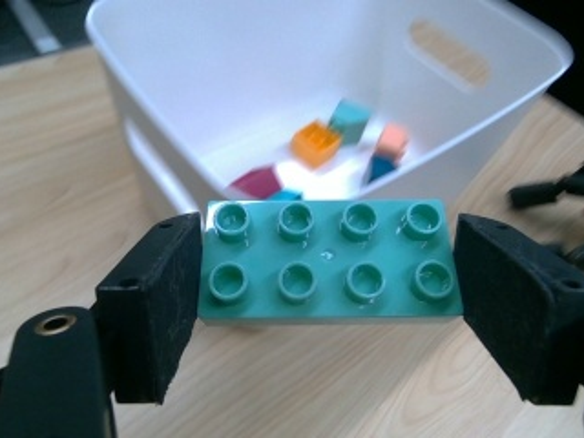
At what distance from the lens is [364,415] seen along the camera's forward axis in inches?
9.85

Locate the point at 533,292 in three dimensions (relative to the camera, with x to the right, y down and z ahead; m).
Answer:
(0.042, 0.013, 0.069)

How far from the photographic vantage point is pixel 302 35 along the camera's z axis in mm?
327

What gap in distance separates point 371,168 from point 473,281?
24.5 centimetres

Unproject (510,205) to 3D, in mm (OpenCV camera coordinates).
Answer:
(206, -13, 375)

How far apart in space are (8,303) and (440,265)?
0.905ft

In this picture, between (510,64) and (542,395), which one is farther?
(510,64)

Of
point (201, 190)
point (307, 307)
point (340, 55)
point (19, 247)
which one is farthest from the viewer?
point (340, 55)

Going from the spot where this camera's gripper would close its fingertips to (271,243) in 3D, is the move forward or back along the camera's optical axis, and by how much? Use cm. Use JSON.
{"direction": "back", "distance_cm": 1.7}

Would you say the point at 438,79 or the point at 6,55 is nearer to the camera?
the point at 438,79

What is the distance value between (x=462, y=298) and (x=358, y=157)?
0.296 meters

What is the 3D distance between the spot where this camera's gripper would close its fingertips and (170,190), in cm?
13.1

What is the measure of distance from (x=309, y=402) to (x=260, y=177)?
6.23 inches

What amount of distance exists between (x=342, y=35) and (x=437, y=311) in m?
0.321

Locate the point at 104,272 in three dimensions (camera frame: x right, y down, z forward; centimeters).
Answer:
(-13.2, 3.8, 27.7)

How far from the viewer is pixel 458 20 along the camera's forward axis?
305 mm

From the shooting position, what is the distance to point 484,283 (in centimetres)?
8.4

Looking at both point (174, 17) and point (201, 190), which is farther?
point (174, 17)

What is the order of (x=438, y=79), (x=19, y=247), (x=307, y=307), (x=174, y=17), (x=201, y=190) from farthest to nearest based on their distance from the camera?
(x=438, y=79)
(x=19, y=247)
(x=174, y=17)
(x=201, y=190)
(x=307, y=307)

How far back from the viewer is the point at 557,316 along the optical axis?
65mm

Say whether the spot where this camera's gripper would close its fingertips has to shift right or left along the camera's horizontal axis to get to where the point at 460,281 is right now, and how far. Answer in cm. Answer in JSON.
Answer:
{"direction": "right", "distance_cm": 3.1}

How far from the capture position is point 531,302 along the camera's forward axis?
69mm

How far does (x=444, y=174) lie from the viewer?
226 mm

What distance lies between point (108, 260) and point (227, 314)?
227 millimetres

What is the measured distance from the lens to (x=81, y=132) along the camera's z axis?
347 millimetres

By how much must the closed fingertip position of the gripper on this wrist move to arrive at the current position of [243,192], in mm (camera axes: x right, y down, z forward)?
(-44, -27, 179)

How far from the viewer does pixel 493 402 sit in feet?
0.878
